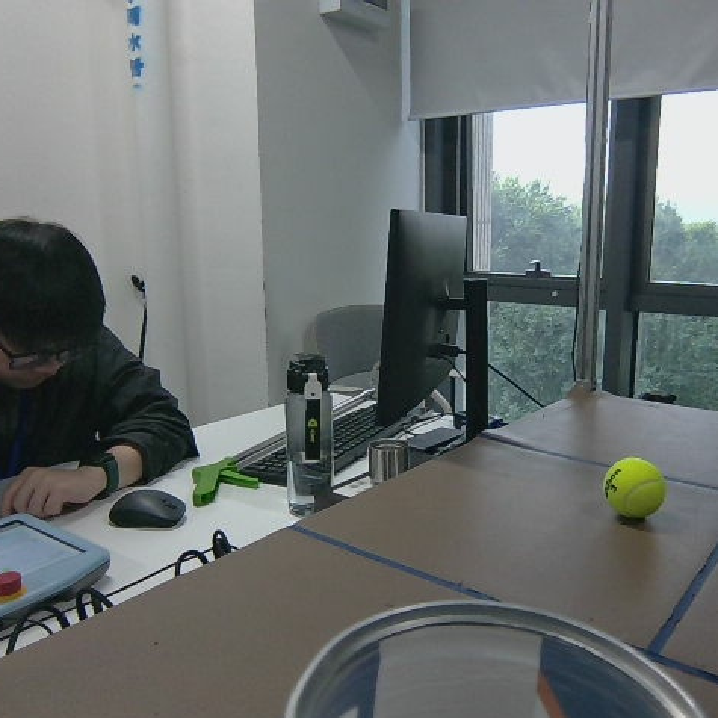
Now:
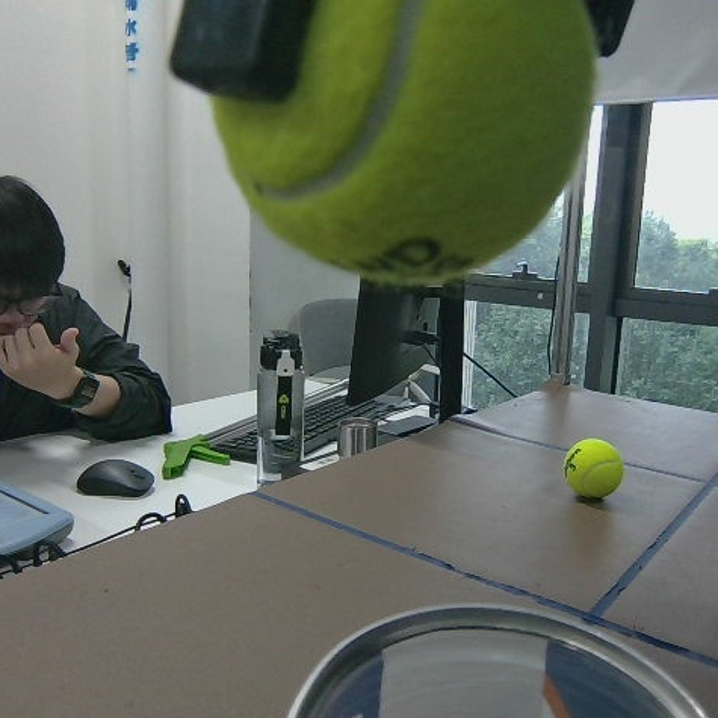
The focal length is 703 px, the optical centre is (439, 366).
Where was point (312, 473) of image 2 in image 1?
[348, 502]
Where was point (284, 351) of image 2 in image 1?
[311, 374]
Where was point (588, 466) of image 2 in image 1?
[630, 486]
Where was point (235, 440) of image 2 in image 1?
[262, 462]
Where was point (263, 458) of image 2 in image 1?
[294, 482]
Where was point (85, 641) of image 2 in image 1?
[141, 703]
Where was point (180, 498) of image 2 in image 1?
[217, 533]
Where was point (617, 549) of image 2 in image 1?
[667, 575]
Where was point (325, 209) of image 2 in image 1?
moved
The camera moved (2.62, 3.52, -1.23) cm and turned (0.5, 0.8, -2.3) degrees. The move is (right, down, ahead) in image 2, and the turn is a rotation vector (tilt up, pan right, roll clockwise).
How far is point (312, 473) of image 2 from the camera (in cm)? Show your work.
In image 1: (348, 502)
Lens distortion: small
With the camera's turn undone = (348, 502) rotated by (-0.5, -0.8, 2.3) degrees = (332, 505)
Disparity in y = 505 − 473 = 32 px
Pixels from centre = 505 − 366 = 139 px
Depth = (focal length × move down − pixels from centre × move ahead) ÷ disparity = (703 × 3.52 − 139 × (-1.23)) ÷ 32 = (2474.56 − (-170.97)) ÷ 32 = 2645.53 ÷ 32 = 82.7 cm
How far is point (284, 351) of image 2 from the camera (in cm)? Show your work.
In image 1: (311, 374)
Lens distortion: small
With the camera's turn undone = (311, 374) rotated by (-0.5, -0.8, 2.3) degrees = (300, 375)
Disparity in y = 375 − 351 = 24 px
Pixels from centre = 375 − 366 = 9 px
Depth = (focal length × move down − pixels from centre × move ahead) ÷ disparity = (703 × 3.52 − 9 × (-1.23)) ÷ 24 = (2474.56 − (-11.07)) ÷ 24 = 2485.63 ÷ 24 = 103.6 cm
